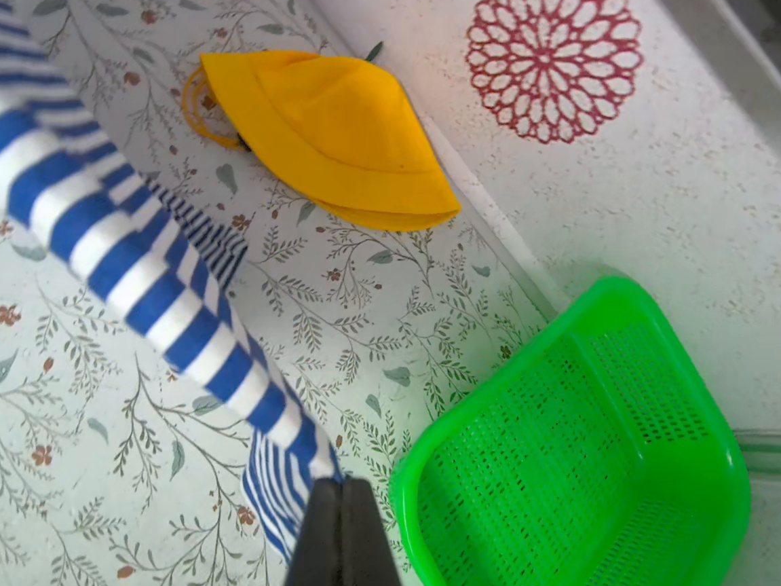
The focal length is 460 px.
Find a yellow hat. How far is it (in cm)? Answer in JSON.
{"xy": [332, 132], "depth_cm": 50.5}
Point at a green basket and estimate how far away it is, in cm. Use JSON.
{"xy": [576, 448], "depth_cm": 52.3}
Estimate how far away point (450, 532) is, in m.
0.439
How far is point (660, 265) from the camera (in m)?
0.481
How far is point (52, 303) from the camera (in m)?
0.377
